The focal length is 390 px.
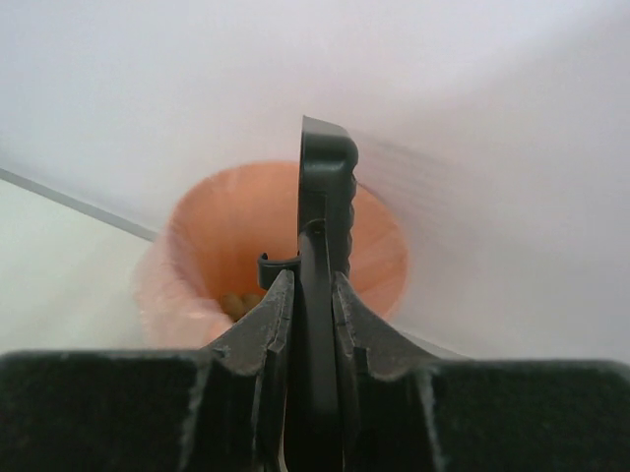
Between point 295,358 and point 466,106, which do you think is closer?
point 295,358

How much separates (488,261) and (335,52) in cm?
30.3

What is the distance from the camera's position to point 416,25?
332 mm

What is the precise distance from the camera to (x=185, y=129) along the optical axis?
0.491 meters

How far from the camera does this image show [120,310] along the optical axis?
0.552 metres

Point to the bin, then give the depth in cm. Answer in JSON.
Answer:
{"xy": [379, 246], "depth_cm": 41.3}

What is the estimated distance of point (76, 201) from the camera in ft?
2.208

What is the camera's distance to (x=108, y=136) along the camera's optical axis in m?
0.545

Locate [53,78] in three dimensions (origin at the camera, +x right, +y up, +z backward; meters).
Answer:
(-0.352, 0.210, -0.506)

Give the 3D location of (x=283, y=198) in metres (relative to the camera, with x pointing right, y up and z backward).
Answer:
(-0.042, 0.046, -0.466)

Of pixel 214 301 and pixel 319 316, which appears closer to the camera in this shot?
pixel 319 316

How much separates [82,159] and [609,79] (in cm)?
67.4

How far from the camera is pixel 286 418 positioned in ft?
0.299

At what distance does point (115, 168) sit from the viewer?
0.585 metres

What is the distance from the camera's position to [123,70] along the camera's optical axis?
0.462m

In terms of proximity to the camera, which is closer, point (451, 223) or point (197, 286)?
point (197, 286)

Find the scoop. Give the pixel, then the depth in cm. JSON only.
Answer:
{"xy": [325, 226], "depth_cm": 17.1}

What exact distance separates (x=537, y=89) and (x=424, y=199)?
0.156 m

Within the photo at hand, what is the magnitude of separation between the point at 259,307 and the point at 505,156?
13.94 inches
